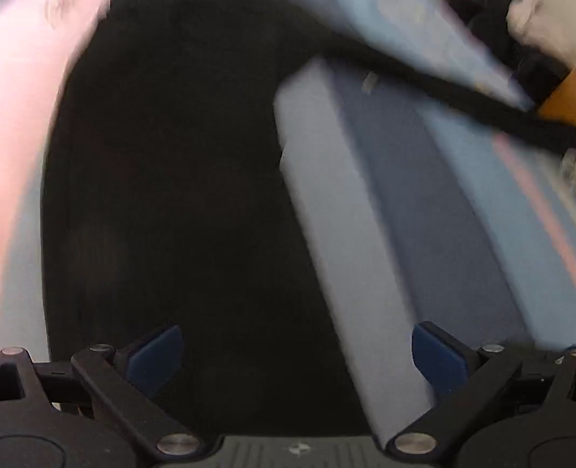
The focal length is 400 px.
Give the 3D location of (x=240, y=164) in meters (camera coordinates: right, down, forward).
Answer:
(-0.035, -0.051, 0.293)

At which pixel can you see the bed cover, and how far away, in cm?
(402, 193), 37.6 cm

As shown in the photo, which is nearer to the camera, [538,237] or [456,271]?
[456,271]

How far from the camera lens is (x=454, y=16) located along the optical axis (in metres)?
1.625

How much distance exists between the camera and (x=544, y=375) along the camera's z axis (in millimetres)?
78

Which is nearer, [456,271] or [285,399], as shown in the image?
[285,399]

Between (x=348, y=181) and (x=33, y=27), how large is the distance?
1.177 ft

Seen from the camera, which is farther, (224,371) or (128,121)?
(128,121)

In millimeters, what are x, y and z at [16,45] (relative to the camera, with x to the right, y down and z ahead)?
(-260, -178, 288)

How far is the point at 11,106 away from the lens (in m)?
0.246

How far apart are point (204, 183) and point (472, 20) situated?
1.957 meters

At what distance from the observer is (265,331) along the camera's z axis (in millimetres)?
225

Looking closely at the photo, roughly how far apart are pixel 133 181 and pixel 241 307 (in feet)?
0.346

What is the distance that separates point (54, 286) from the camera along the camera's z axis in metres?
0.186

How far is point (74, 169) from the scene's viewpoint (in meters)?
0.228

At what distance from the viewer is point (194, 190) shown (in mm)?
260

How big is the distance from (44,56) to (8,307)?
24.7cm

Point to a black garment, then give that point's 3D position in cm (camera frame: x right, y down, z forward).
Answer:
(175, 161), at (-7.7, -5.0, 26.6)

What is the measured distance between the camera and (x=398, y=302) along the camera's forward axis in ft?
0.939
